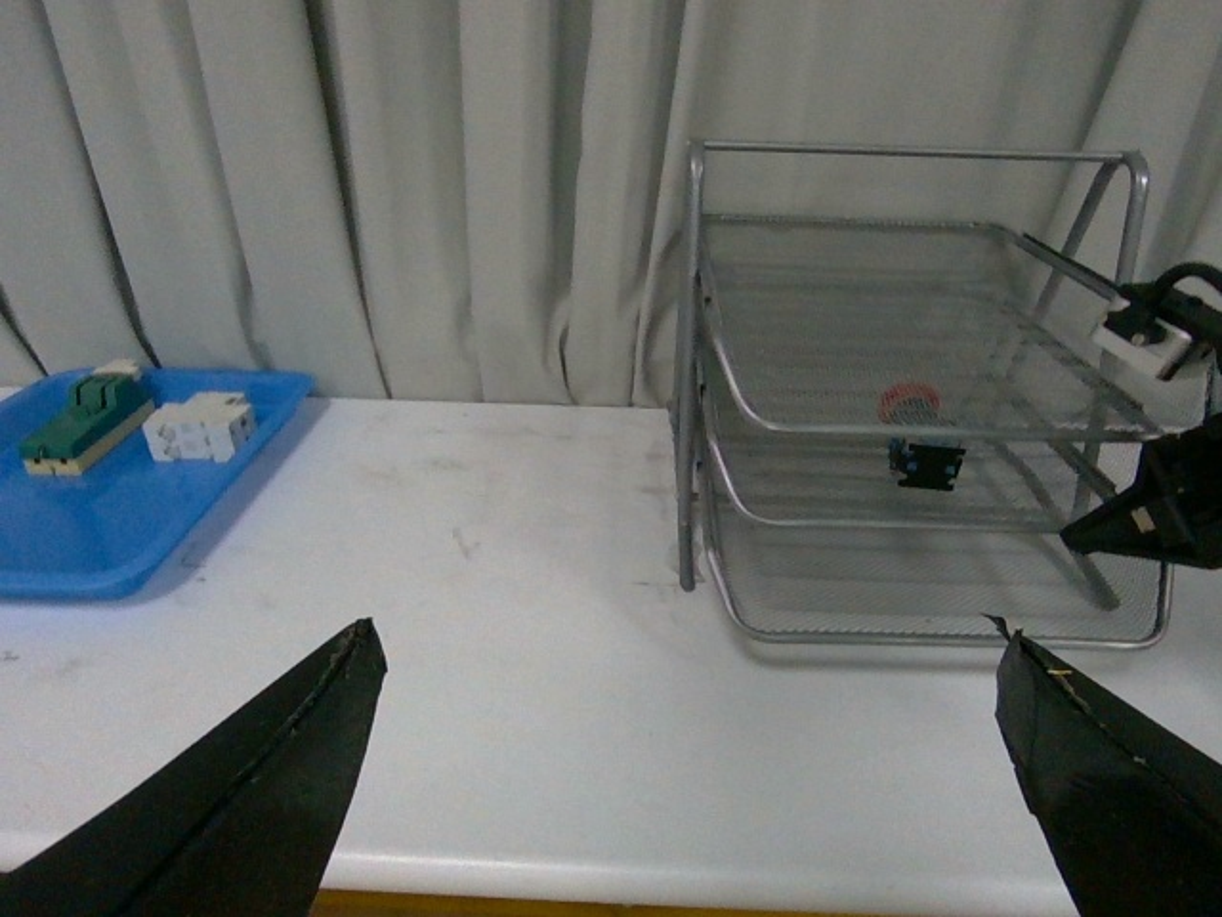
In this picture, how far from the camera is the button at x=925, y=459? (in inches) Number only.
19.8
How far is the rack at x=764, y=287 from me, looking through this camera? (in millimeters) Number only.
664
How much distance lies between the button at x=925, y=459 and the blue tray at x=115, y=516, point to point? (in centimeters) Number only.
59.7
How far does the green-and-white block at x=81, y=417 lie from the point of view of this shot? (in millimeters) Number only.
660
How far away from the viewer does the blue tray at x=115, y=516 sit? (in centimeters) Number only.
58.3
